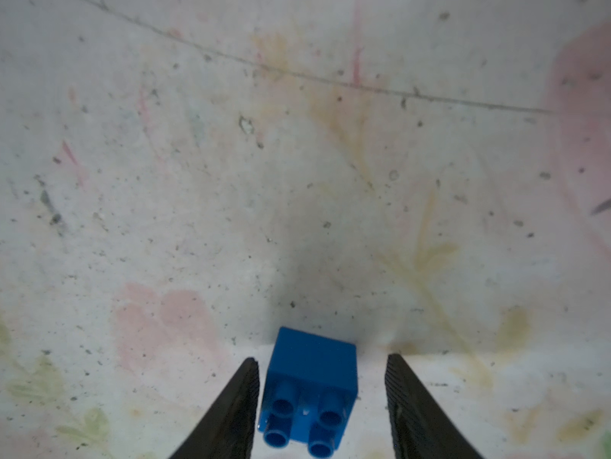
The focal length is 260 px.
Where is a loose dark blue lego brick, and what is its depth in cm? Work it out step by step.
Location: (309, 385)
Endpoints: (265, 384), (353, 405)
Size in pixels = sqrt((353 - 265)**2 + (405 - 384)**2) = 90 px
Actual size ~ 3.1 cm
Depth = focal length * actual size / size in pixels = 260 * 3.1 / 90 = 9.0 cm
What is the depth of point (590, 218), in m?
0.079
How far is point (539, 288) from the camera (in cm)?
8.9
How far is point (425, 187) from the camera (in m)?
0.081
